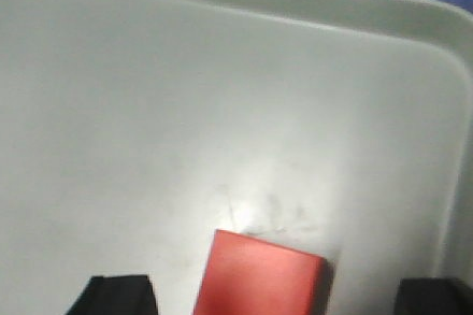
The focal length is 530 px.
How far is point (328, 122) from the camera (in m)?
0.219
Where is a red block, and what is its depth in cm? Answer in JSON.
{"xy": [256, 298], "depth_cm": 17.3}
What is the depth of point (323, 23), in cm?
22.3
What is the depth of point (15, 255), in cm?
23.7
